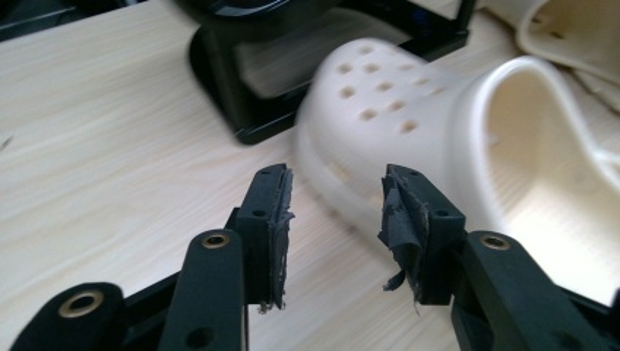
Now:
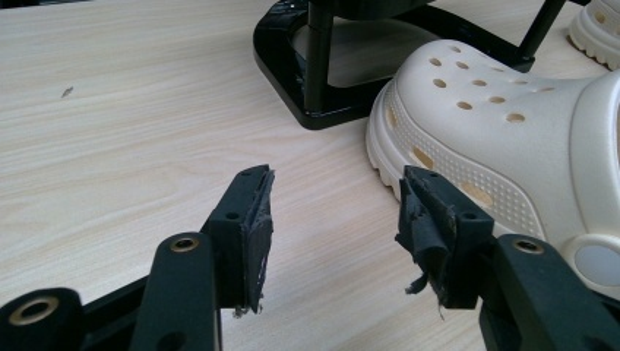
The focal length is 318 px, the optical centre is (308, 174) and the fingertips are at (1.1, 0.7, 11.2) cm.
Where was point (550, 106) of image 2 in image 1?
[435, 112]
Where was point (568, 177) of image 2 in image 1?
[449, 186]
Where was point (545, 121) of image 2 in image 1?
[430, 129]
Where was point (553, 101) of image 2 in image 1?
[438, 107]
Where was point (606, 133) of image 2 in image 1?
[473, 141]
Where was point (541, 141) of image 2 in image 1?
[426, 151]
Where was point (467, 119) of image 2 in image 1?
[367, 131]
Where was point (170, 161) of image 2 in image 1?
[110, 202]
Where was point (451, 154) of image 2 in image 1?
[362, 164]
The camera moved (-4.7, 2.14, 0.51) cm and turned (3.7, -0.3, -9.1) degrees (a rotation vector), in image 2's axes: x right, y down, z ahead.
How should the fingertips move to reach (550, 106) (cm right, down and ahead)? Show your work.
Match in image 1: (435, 112)
Lens distortion: small
Without the rotation = (435, 112) rotated by (-3.7, 0.3, 9.1) degrees = (442, 154)
Shift in x = 442 - 550 = -108 px
Pixels from centre = 442 - 308 = 134 px
Depth = (focal length · move right - pixels from centre · move ahead) / shift = (318 · (-4.7) - 134 · 0.51) / (-108) = (-1494.6 - 68.34) / (-108) = -1562.94 / (-108) = 14.5 cm
Right of the camera ≈ 11.2 cm
Down from the camera ≈ -3.2 cm
From the fingertips = (right, down, depth) - fingertips = (11.2, -3.2, 14.5) - (1.1, 0.7, 11.2) = (10.1, -3.9, 3.3) cm
Is that point where the fingertips would close? no
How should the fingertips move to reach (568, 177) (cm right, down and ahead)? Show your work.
Match in image 1: (449, 186)
Lens distortion: small
Without the rotation = (449, 186) rotated by (-3.7, 0.3, 9.1) degrees = (447, 229)
Shift in x = 447 - 568 = -121 px
Pixels from centre = 447 - 308 = 139 px
Depth = (focal length · move right - pixels from centre · move ahead) / shift = (318 · (-4.7) - 139 · 0.51) / (-121) = (-1494.6 - 70.89) / (-121) = -1565.49 / (-121) = 12.9 cm
Right of the camera ≈ 10.7 cm
Down from the camera ≈ 0.1 cm
From the fingertips = (right, down, depth) - fingertips = (10.7, 0.1, 12.9) - (1.1, 0.7, 11.2) = (9.6, -0.6, 1.7) cm
Is that point where the fingertips would close? no
